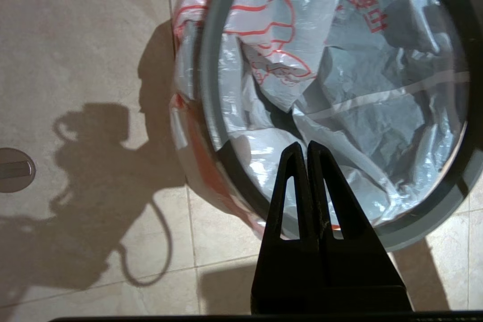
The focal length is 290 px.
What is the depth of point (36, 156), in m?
0.410
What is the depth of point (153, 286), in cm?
46.5
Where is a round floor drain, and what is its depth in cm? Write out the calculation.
Location: (10, 170)
Opposite edges: (14, 148), (14, 192)
Size in pixels = 192 - 148 = 44 px
Real size ≈ 6.1 cm
Distance from the camera = focal length × real size / size in pixels = 290 × 6.1 / 44 = 40.2 cm
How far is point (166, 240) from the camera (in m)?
0.466
